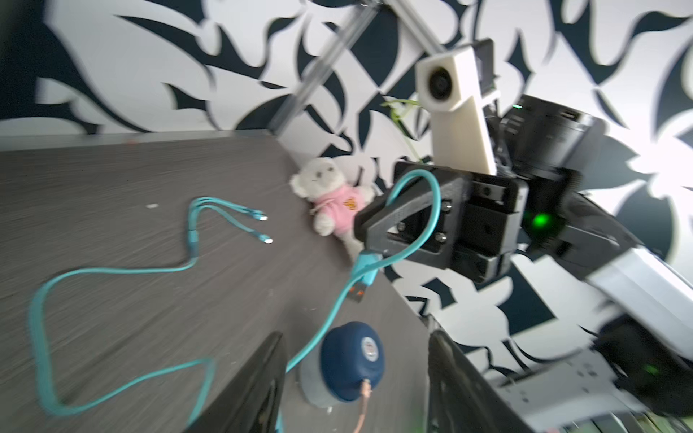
How far from the spot at pixel (x=308, y=390) is the spot at pixel (x=363, y=53), in inches? 27.5
Please identify which of the spot at pixel (x=407, y=126) and the spot at pixel (x=308, y=390) is nearest the camera. spot at pixel (x=308, y=390)
What's the depth to the spot at pixel (x=70, y=238), in inches? 10.6
Which of the spot at pixel (x=363, y=53) and the spot at pixel (x=580, y=167) is at the front, depth-wise? spot at pixel (x=580, y=167)
If I'm looking through this camera, how far away is the spot at pixel (x=169, y=88), in inches? 16.2
